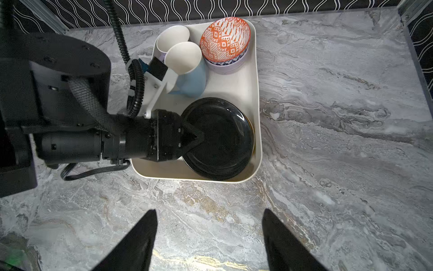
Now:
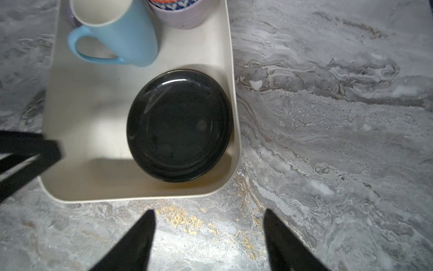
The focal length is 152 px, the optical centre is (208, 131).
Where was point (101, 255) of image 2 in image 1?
hidden
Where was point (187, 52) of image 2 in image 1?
[225, 90]
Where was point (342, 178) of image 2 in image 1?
[342, 192]
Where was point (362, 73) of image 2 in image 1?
[359, 114]
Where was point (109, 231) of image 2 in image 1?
[158, 210]
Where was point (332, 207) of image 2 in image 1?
[333, 214]
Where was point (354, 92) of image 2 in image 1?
[352, 128]
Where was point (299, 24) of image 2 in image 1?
[309, 75]
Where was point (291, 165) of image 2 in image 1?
[300, 177]
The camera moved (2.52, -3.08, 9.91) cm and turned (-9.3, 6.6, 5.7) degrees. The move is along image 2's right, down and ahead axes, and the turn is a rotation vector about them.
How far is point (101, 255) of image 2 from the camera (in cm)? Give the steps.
In image 1: hidden, so can't triangulate
Estimated depth ≈ 23.8 cm
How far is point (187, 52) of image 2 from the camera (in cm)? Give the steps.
In image 1: (225, 90)
Lens distortion: small, but non-square pixels can throw off triangulation
Estimated depth ≈ 28.0 cm
